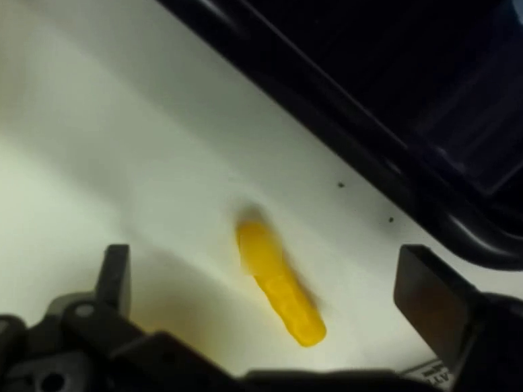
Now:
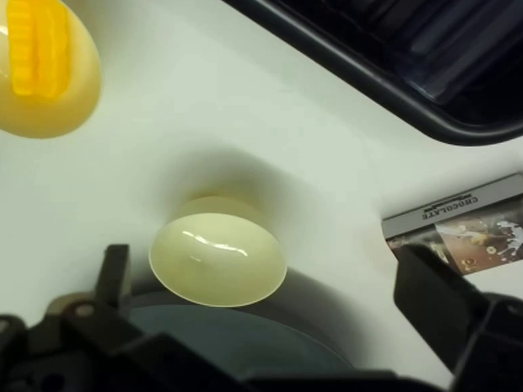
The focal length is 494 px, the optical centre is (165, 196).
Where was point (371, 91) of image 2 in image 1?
[383, 171]
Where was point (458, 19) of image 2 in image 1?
[488, 80]
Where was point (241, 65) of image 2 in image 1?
[174, 135]
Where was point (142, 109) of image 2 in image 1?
[13, 197]
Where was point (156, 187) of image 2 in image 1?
hidden
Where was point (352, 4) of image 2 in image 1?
[337, 55]
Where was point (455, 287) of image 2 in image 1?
on the gripper
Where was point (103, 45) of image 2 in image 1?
out of view
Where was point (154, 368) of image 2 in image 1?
on the gripper
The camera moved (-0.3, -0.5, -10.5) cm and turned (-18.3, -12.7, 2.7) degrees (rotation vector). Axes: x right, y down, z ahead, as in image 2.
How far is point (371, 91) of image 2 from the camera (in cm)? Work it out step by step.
Match in image 1: (383, 171)
Lens distortion: small
With the camera's turn undone = (383, 171) rotated by (18.3, 12.7, -2.7) degrees = (551, -29)
Shift in x = 551 − 371 = 180 px
Pixels from centre = 551 − 165 = 386 px
Depth = (focal length × move right − pixels from centre × move ahead) / shift = (494 × (-0.3) − 386 × (-10.5)) / 180 = (-148.2 − (-4053)) / 180 = 3904.8 / 180 = 21.7 cm
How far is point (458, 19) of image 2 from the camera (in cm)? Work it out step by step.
Match in image 1: (488, 80)
Lens distortion: small
With the camera's turn undone = (488, 80) rotated by (18.3, 12.7, -2.7) degrees = (742, -186)
Shift in x = 742 − 458 = 284 px
Pixels from centre = 742 − 165 = 577 px
Depth = (focal length × move right − pixels from centre × move ahead) / shift = (494 × (-0.3) − 577 × (-10.5)) / 284 = (-148.2 − (-6058.5)) / 284 = 5910.3 / 284 = 20.8 cm
